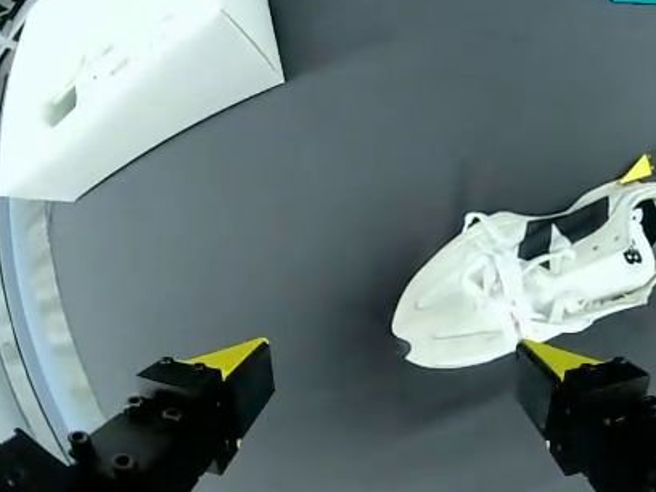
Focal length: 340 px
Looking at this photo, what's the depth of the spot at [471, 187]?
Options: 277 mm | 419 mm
277 mm

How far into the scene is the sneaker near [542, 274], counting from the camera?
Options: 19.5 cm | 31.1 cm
19.5 cm

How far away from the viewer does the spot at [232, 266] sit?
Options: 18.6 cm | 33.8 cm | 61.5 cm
33.8 cm

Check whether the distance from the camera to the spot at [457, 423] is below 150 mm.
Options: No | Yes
No

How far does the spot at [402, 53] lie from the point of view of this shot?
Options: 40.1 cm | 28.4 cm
28.4 cm

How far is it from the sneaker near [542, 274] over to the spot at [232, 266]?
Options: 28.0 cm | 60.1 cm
28.0 cm

